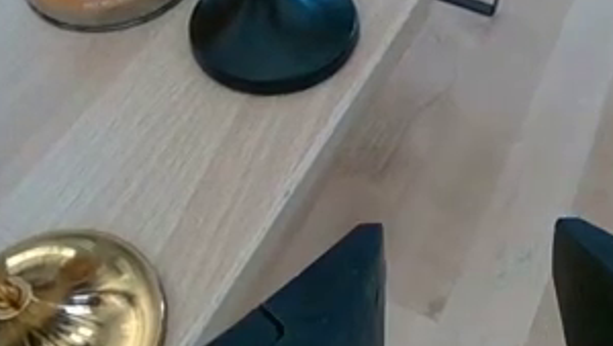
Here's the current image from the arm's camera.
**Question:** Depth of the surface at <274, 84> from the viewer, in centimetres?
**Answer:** 25cm

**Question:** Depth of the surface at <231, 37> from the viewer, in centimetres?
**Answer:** 26cm

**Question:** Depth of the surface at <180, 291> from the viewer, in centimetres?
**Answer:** 22cm

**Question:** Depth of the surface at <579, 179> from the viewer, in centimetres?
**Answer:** 39cm

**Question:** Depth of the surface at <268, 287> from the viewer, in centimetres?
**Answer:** 38cm

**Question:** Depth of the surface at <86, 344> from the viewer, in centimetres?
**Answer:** 19cm

